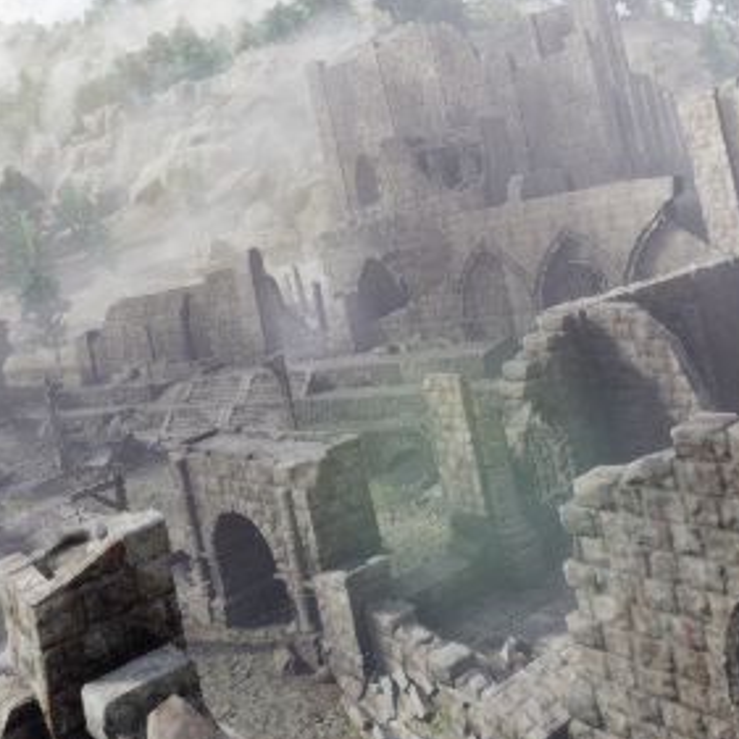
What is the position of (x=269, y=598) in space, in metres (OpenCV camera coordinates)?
(-3.07, 6.38, 25.48)

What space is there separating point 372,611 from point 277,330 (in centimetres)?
2766

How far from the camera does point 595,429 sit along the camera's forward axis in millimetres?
26327

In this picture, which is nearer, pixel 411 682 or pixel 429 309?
pixel 411 682

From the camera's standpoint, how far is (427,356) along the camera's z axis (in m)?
39.5

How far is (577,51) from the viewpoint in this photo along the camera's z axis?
53.9m

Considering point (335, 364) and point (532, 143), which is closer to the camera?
point (335, 364)

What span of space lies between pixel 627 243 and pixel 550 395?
12.8 m

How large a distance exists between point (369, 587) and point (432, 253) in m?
34.0

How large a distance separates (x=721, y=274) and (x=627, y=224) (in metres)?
4.90

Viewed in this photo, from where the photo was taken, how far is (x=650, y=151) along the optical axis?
66.4 m

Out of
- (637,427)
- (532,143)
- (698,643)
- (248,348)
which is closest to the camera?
(698,643)

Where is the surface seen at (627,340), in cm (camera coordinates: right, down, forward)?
(695, -104, 2511)

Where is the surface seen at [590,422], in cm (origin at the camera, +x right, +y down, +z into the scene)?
(611, 126, 2618)

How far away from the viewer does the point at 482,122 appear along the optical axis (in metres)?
50.7

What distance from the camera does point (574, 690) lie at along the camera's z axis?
16.1 metres

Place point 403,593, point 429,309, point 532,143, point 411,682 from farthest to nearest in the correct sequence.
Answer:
1. point 532,143
2. point 429,309
3. point 403,593
4. point 411,682

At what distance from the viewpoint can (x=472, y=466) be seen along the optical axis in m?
22.8

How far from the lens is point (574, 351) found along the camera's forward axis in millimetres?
25816

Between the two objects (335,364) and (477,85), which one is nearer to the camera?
(335,364)

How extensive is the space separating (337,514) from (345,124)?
47.1 meters

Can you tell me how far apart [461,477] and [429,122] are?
138 ft

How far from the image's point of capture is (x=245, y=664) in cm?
2251
